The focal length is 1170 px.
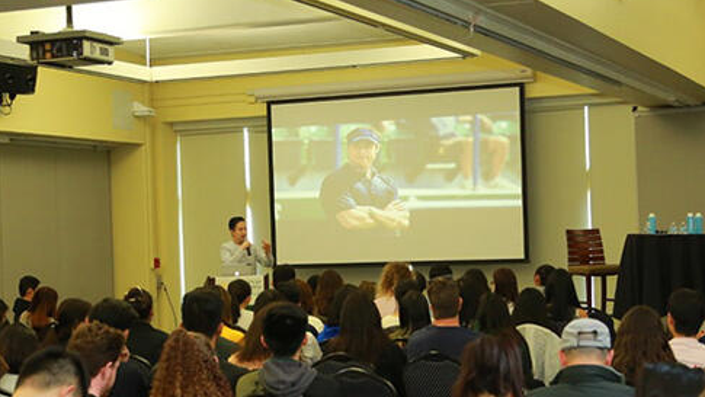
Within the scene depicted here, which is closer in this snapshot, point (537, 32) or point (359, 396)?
point (359, 396)

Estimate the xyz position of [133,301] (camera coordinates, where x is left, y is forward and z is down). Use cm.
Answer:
(126, 672, 59)

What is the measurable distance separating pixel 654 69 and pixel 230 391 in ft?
20.6

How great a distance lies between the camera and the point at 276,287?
818 cm

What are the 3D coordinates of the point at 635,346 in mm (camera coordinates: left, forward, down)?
(-1031, 4234, 539)

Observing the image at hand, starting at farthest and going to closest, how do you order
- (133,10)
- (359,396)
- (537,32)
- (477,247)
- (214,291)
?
(477,247) → (133,10) → (537,32) → (214,291) → (359,396)

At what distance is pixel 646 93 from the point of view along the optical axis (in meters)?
10.7

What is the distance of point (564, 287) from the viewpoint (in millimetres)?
7934

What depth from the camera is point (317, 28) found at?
12.9 metres

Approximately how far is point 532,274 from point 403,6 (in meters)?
7.30

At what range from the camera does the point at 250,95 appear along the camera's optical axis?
47.4 ft

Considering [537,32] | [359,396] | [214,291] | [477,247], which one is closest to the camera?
[359,396]

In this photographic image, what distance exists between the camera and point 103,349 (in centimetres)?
389

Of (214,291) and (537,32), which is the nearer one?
(214,291)

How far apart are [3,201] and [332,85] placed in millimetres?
3965

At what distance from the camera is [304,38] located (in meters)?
13.6

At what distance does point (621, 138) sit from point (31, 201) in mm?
6653

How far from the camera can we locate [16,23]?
10.3 meters

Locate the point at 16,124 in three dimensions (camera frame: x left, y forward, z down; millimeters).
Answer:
(3520, 12307, -776)

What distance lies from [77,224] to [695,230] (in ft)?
23.5

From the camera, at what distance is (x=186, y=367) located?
378cm

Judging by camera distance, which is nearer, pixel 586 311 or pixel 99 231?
pixel 586 311

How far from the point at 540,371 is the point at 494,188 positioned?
22.5ft
